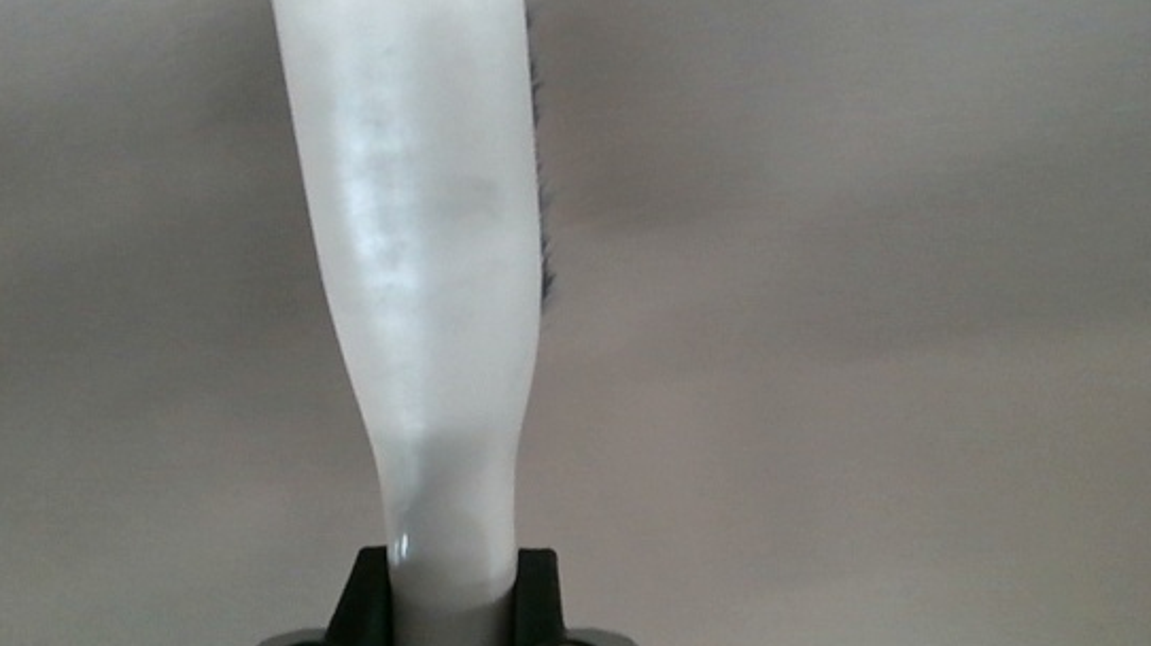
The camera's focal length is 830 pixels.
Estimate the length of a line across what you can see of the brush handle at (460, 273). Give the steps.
Physical span ~ 3.6 cm
Endpoints: (328, 292), (540, 262)
Span in pixels = sqrt((540 - 328)**2 + (292 - 262)**2) = 214 px
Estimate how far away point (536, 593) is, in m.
0.138
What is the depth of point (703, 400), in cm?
24.9
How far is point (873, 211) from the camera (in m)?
0.219
